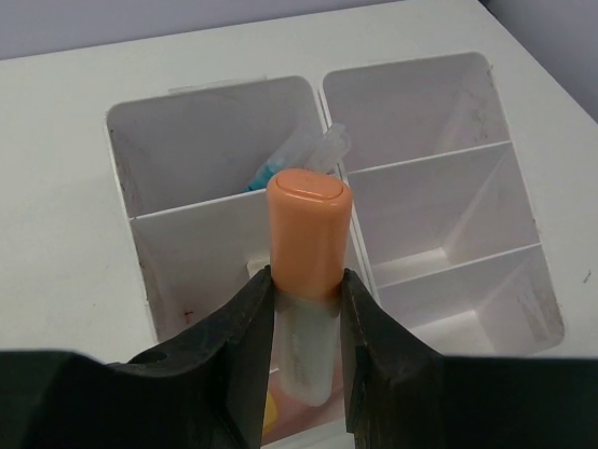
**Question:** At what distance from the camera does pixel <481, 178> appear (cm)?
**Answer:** 23.4 cm, roughly.

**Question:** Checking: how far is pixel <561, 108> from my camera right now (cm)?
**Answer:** That's 40.0 cm.

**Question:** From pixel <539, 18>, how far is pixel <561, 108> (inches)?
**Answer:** I get 5.6 in.

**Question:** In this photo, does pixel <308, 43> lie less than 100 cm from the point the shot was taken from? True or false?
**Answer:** True.

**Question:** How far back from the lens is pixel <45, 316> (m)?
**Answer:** About 0.273 m from the camera.

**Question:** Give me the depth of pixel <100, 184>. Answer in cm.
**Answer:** The camera is 33.0 cm from pixel <100, 184>.

